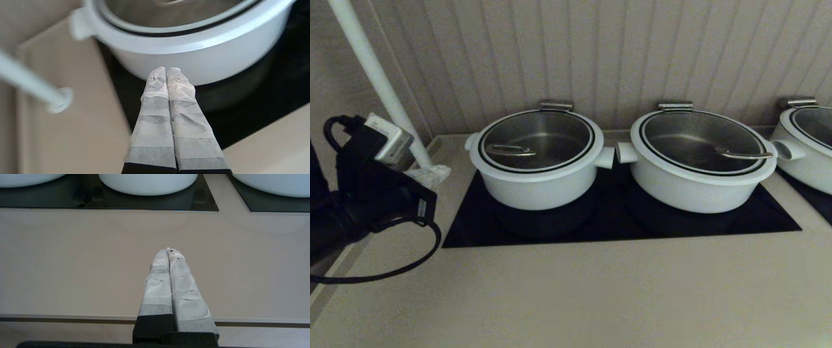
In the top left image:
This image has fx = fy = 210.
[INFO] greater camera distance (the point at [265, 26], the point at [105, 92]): The point at [105, 92]
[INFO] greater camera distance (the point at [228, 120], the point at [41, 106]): The point at [41, 106]
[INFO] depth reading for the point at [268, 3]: 23.2 centimetres
